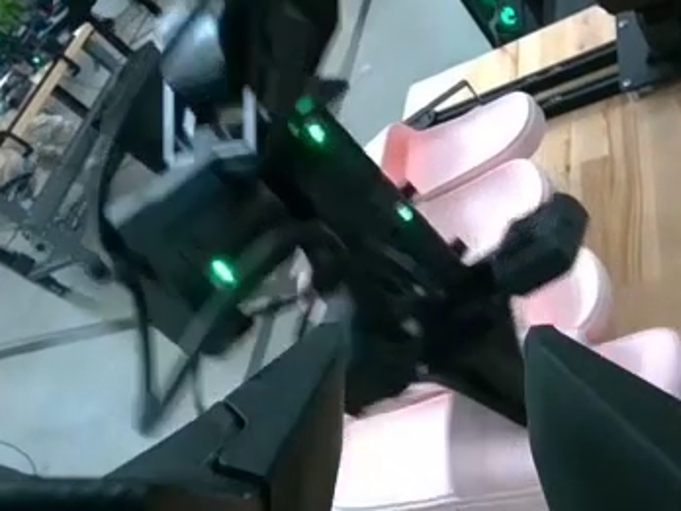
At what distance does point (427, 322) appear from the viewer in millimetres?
295

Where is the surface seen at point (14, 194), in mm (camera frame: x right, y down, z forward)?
(-1740, -327, 3512)

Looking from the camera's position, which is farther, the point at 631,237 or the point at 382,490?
the point at 631,237

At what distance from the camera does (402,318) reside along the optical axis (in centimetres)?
28.9

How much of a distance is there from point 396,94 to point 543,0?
111.8 cm

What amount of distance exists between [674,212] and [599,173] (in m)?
0.106

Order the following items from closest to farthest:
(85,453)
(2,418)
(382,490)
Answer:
(382,490) → (85,453) → (2,418)

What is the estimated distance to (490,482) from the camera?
328 mm

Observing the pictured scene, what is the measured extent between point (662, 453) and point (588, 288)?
356mm

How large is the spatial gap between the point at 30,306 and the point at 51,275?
24.8 cm

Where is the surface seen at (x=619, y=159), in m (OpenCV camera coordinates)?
(0.305, -0.105, 0.669)

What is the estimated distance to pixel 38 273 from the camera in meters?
4.174

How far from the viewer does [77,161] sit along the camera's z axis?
377.1 centimetres

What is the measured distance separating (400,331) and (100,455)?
281.8cm

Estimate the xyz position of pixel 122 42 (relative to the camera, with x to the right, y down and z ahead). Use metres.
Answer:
(-1.416, -1.394, 4.213)

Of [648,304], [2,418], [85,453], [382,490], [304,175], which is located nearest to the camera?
[304,175]

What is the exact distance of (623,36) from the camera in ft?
2.383

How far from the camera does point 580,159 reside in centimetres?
70.6

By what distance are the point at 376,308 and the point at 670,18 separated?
1.829 ft

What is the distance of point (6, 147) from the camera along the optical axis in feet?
10.751

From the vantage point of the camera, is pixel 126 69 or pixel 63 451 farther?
pixel 126 69

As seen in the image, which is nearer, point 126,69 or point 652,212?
point 652,212

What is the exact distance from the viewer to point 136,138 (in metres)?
3.577
